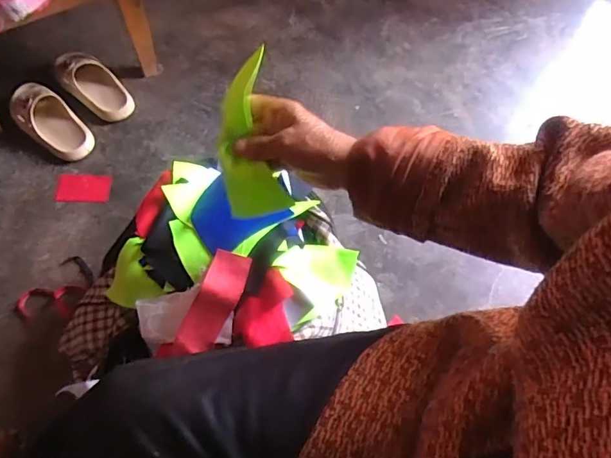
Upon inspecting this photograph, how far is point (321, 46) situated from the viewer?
1.101 m

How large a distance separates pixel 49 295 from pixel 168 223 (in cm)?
31.2

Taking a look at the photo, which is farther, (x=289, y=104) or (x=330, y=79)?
(x=330, y=79)

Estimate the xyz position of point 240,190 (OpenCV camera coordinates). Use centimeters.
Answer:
(-6.2, -3.6, 44.5)

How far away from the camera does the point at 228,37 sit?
110.6cm

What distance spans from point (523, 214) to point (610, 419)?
19.7cm

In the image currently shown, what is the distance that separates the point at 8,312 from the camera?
762mm

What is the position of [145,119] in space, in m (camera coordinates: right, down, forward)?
(-0.342, -0.233, 0.994)

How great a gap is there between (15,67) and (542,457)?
1.234m

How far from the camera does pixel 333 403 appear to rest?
35.9 centimetres

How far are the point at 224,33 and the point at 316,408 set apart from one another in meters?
0.975

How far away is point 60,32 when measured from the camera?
3.521 ft

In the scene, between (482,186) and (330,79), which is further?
(330,79)

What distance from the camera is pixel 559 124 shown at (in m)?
0.372

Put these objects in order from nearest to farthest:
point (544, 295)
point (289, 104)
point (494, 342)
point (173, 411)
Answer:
point (544, 295)
point (173, 411)
point (494, 342)
point (289, 104)

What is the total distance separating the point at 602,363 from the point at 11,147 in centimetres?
103.2

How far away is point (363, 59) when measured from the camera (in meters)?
1.108

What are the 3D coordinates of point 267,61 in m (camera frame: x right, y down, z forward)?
(-0.089, -0.385, 1.085)

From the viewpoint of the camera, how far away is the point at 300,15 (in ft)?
3.738

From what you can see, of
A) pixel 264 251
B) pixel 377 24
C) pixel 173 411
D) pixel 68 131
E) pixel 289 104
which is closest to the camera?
pixel 173 411

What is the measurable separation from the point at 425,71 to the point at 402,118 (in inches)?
5.88

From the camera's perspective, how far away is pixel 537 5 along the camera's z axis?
1.246 metres
